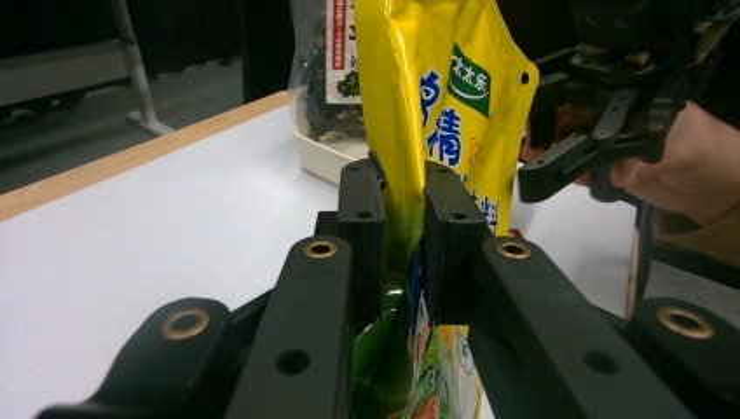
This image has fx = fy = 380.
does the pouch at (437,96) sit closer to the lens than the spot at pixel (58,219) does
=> Yes
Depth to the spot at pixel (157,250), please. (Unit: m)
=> 0.337 metres
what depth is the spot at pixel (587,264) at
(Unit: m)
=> 0.387 metres
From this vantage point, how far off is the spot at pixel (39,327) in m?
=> 0.267 metres
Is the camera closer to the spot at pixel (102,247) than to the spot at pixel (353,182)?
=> No
